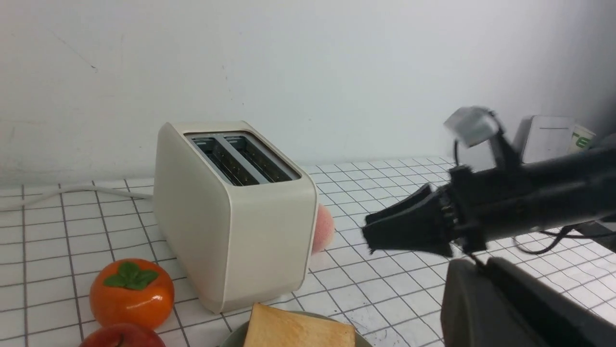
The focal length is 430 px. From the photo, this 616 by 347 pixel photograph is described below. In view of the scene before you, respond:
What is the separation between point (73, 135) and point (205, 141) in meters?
0.27

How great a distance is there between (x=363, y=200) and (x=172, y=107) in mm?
384

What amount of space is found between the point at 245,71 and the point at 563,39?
2.816 feet

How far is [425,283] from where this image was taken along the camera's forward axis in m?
0.63

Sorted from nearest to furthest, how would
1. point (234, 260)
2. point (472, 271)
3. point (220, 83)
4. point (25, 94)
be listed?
1. point (472, 271)
2. point (234, 260)
3. point (25, 94)
4. point (220, 83)

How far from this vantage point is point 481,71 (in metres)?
1.03

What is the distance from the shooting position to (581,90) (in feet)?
4.17

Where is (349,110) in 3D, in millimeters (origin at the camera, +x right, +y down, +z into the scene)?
(79, -143, 912)

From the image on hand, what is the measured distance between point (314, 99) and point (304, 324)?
19.93 inches

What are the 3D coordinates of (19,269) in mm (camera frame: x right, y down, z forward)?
(-337, 104, 504)

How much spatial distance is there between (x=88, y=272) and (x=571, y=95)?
1.30 meters

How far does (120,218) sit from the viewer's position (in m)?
0.63

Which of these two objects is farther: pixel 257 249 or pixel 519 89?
pixel 519 89

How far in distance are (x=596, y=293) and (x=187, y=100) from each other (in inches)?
28.99

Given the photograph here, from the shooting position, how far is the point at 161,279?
0.46 meters

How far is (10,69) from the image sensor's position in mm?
603

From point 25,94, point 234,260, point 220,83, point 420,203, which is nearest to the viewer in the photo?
point 420,203

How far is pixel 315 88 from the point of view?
2.779 ft

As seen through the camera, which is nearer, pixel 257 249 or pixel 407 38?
pixel 257 249

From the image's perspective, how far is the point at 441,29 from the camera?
0.92 meters

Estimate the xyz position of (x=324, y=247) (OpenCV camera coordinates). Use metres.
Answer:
(0.019, 0.101, 0.633)

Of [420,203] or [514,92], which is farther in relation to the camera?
[514,92]

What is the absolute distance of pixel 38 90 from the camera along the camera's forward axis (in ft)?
2.07
